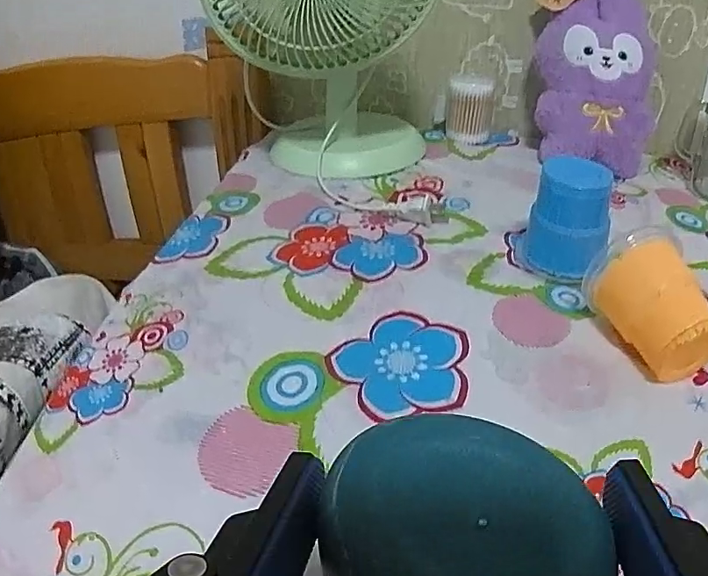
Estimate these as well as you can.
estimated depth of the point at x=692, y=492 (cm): 22.5
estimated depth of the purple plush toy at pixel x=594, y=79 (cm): 50.6
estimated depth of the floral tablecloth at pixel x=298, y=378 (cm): 31.6
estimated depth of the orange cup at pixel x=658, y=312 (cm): 27.8
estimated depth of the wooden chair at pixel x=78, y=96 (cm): 68.0
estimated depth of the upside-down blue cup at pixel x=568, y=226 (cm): 35.8
